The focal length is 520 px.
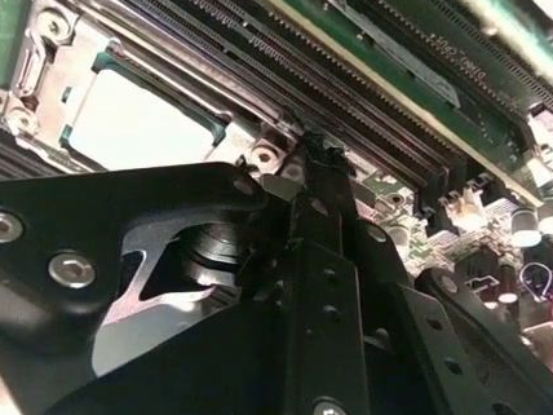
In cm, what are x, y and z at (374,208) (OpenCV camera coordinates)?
(3.2, 0.0, 16.8)

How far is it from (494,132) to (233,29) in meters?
0.07

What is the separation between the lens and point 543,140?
0.14 m

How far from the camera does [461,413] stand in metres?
0.07

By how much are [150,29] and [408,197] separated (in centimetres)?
9.3

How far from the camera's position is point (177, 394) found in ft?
0.21

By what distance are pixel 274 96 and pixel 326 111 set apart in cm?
1.5

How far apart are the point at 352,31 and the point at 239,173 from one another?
41mm

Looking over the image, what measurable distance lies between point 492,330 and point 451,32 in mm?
68

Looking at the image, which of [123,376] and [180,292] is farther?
[180,292]

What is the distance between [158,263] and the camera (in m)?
0.11

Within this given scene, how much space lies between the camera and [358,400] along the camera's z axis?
0.07 metres

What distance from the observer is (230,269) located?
0.366 ft

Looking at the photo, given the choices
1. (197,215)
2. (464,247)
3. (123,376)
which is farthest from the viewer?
(464,247)

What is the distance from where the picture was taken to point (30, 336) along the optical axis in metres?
0.07

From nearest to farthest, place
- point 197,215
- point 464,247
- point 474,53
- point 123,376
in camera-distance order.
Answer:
point 123,376 → point 197,215 → point 474,53 → point 464,247

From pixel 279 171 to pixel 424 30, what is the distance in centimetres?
6.0

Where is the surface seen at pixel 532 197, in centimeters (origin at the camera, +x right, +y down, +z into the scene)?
(5.6, -0.2, 11.1)

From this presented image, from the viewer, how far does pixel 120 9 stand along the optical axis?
134 millimetres

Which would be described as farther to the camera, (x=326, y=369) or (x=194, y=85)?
(x=194, y=85)

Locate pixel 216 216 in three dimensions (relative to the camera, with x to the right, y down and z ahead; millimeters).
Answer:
(-12, 2, 103)

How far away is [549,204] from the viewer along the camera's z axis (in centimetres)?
14.9

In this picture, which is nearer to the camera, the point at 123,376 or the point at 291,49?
the point at 123,376
